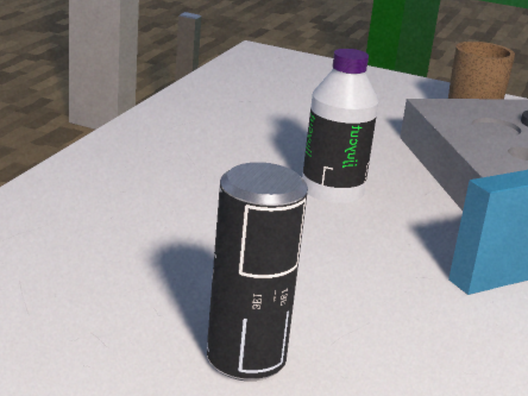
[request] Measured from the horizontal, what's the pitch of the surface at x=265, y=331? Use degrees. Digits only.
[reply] 90
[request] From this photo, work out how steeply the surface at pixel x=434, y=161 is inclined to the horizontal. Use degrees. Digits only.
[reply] 90
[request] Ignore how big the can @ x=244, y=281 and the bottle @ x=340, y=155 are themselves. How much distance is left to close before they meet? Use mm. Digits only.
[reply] 228
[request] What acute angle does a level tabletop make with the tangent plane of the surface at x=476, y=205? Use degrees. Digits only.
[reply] 90
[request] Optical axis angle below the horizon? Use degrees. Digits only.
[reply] 26
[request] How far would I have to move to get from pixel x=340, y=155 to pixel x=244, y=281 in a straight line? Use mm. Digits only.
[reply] 284
